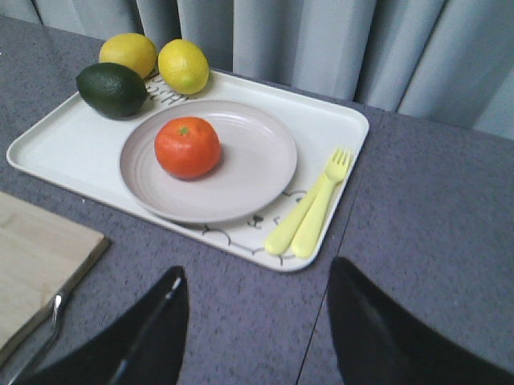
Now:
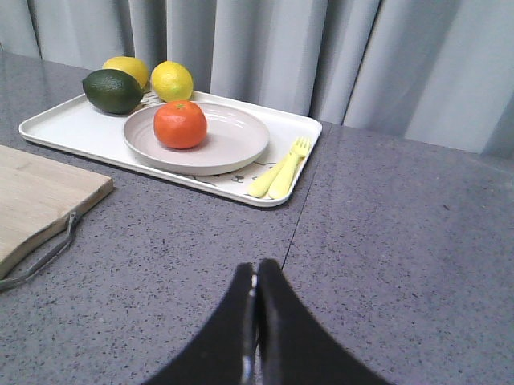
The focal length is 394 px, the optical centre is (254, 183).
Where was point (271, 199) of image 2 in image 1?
[294, 257]
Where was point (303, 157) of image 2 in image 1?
[341, 181]
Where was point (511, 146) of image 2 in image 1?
out of view
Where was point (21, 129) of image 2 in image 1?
[8, 156]
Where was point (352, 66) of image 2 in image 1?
[414, 41]
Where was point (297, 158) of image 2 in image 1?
[332, 186]
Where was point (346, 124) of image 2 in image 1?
[402, 112]
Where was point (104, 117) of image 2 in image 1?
[104, 123]
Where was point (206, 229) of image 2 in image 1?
[211, 308]
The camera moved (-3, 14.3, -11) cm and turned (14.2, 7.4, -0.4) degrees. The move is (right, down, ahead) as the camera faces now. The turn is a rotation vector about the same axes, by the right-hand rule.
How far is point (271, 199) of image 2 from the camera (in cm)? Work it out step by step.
Same point in image 1: (294, 257)
Lens distortion: small
Corrected for the turn = (294, 257) rotated by (-14.2, -7.4, 0.4) degrees = (243, 365)
Shift in y = 365 - 199 = 166 px
Pixels from centre = 365 - 183 = 182 px
Depth = (focal length × move down - pixels from centre × move ahead) / shift = (394 × 14.3 - 182 × (-11)) / 166 = (5634.2 - (-2002)) / 166 = 7636.2 / 166 = 46.0 cm
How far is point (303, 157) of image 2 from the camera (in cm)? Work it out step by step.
Same point in image 1: (341, 181)
Lens distortion: small
Corrected for the turn = (341, 181) rotated by (-14.2, -7.4, 0.4) degrees = (290, 280)
Shift in y = 280 - 157 = 123 px
Pixels from centre = 280 - 183 = 97 px
Depth = (focal length × move down - pixels from centre × move ahead) / shift = (394 × 14.3 - 97 × (-11)) / 123 = (5634.2 - (-1067)) / 123 = 6701.2 / 123 = 54.5 cm
